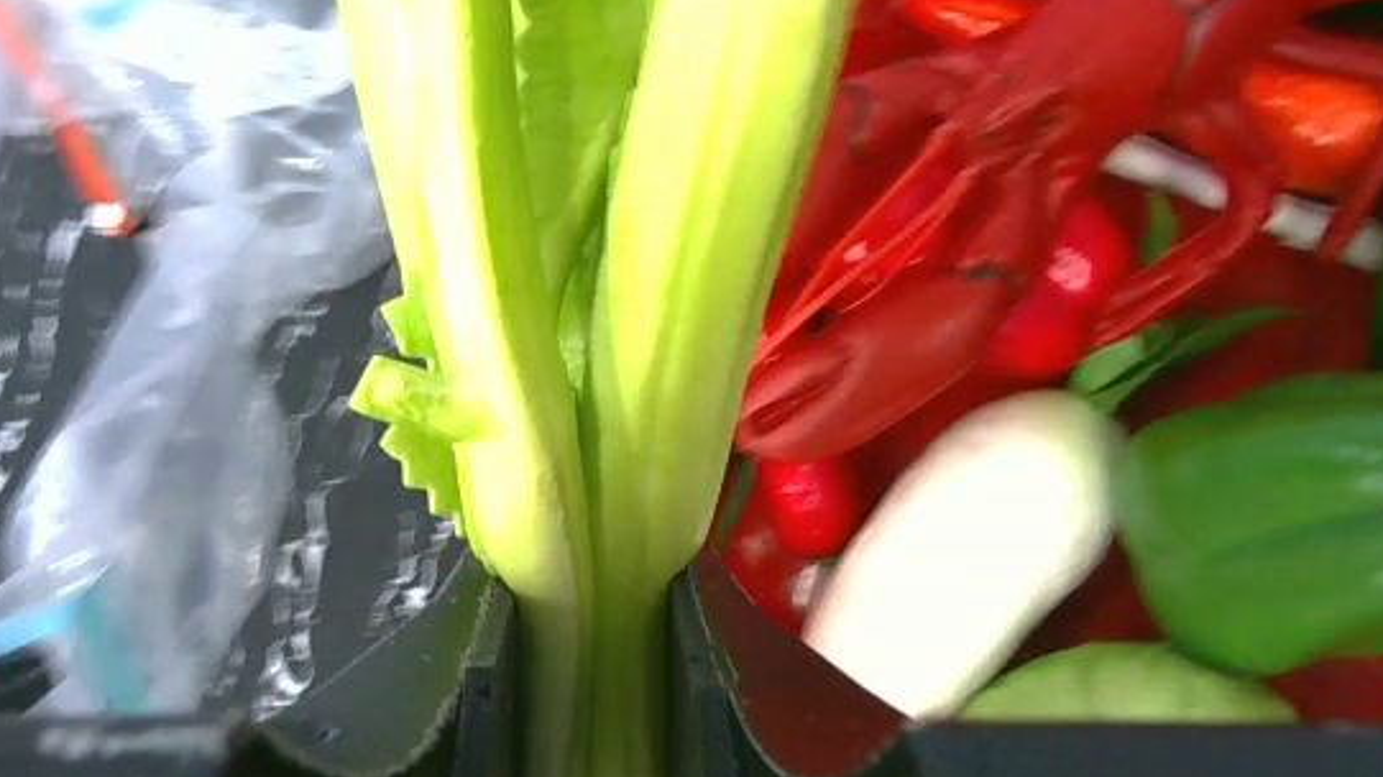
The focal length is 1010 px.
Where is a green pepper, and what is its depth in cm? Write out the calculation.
Pixel: (1266, 504)
Edge pixels: (1265, 387), (1265, 673)
Apparent size = 673 - 387 = 286 px
Physical size ≈ 6.8 cm
Depth = focal length · physical size / apparent size = 1010 · 6.8 / 286 = 24.0 cm
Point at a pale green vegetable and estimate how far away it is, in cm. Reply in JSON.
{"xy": [1146, 683], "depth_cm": 24.4}
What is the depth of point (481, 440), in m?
0.103
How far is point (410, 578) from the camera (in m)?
0.449
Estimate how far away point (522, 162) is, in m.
0.097
